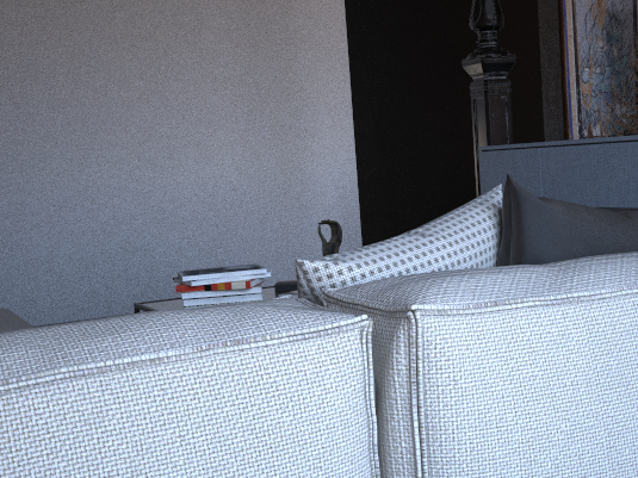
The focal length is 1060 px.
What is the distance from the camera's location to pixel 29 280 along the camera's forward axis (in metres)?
6.16

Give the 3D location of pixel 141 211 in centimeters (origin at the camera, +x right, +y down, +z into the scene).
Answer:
(-105, -16, 640)

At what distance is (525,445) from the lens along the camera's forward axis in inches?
50.8

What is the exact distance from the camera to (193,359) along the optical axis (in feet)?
3.81

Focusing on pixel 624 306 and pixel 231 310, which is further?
pixel 624 306

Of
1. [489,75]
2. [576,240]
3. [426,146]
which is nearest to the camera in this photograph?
[576,240]

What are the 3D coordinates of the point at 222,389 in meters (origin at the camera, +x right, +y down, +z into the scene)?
(-0.11, 0.16, 1.16)

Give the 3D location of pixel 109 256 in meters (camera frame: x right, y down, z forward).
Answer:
(-1.23, 0.11, 6.33)

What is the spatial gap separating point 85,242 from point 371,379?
5.23 meters

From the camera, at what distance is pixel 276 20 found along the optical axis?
6.69m

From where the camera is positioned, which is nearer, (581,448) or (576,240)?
(581,448)

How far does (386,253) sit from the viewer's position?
159cm

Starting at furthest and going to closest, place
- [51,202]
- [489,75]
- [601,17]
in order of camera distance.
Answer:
[601,17] → [51,202] → [489,75]

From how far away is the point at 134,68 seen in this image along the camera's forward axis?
6.36m

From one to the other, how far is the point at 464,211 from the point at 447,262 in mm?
147

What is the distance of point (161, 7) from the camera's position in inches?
252

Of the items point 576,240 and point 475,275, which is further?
point 576,240

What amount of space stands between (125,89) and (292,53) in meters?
1.09

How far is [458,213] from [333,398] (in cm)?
62

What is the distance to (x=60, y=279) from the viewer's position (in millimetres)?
6225

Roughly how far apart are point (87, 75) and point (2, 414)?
539 cm

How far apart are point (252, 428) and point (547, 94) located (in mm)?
6711

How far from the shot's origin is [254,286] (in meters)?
3.32
